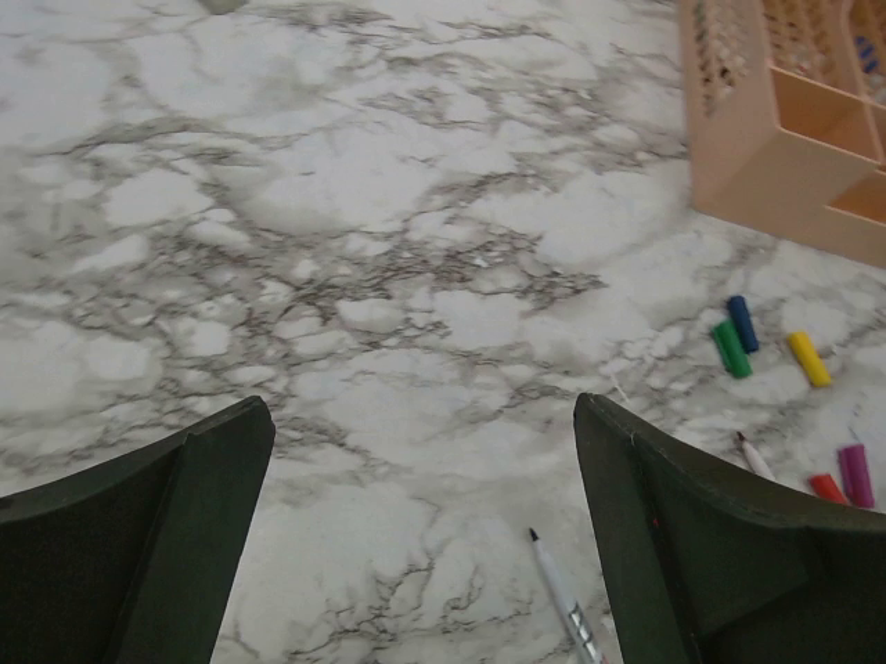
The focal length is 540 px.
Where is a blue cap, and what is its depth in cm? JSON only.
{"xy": [744, 323], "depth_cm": 38.1}
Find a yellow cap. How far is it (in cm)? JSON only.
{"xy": [810, 357], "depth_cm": 38.1}
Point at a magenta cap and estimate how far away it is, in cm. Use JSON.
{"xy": [857, 475], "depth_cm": 35.0}
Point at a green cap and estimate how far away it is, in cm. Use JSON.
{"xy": [733, 350], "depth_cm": 36.8}
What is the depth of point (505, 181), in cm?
39.2
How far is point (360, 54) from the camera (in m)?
0.41
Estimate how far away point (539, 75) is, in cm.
45.0
